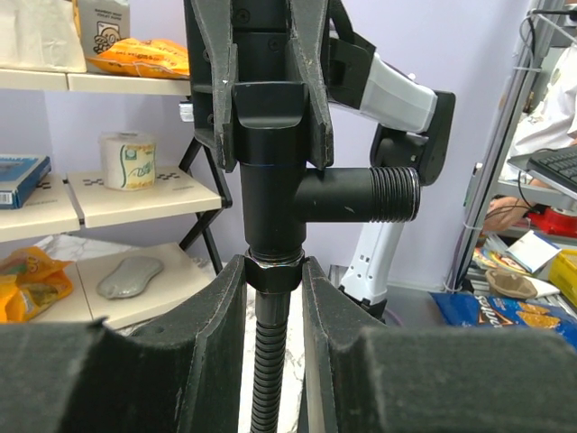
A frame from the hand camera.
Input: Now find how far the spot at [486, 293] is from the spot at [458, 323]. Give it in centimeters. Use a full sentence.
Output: The spot at [458, 323] and the spot at [486, 293] sit about 18.8 cm from each other.
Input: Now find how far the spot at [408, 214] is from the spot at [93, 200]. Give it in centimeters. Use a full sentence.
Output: The spot at [93, 200] and the spot at [408, 214] sit about 60.7 cm from each other.
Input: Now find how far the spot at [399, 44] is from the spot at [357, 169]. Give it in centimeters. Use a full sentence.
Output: The spot at [357, 169] and the spot at [399, 44] sit about 69.2 cm from each other.
